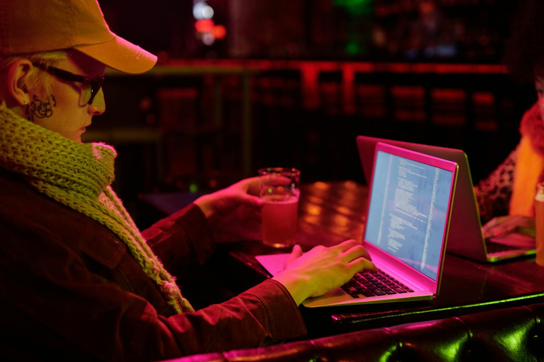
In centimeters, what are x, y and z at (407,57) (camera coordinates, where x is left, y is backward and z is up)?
(-140, -649, 128)

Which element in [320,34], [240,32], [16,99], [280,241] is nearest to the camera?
[16,99]

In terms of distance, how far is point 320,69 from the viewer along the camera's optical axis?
8218 millimetres

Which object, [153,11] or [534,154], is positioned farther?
[153,11]

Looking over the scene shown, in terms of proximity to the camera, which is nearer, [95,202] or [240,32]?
[95,202]

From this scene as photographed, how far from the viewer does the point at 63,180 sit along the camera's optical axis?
48.2 inches

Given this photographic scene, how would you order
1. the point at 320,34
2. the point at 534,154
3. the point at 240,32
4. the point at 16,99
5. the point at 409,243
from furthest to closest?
the point at 240,32 > the point at 320,34 > the point at 534,154 > the point at 409,243 > the point at 16,99

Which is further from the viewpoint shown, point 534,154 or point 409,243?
point 534,154

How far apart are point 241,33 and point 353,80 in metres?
7.10

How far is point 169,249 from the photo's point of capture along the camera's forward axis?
5.82 ft

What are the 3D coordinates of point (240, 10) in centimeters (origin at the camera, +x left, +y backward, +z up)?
(68, -1386, 369)

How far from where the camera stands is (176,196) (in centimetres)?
251

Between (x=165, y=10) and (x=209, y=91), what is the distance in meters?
1.52

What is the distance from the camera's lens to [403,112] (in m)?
6.17

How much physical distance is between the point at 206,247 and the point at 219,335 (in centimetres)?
65

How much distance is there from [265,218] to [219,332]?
68cm

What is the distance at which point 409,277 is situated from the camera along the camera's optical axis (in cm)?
150

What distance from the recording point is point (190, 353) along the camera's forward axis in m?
1.15

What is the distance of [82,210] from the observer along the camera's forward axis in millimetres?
1249

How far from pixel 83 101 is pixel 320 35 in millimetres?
10540

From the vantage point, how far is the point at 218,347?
3.87ft

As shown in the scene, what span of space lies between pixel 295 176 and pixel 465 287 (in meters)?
0.63

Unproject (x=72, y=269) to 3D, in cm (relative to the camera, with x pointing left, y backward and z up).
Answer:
(34, -110, -15)
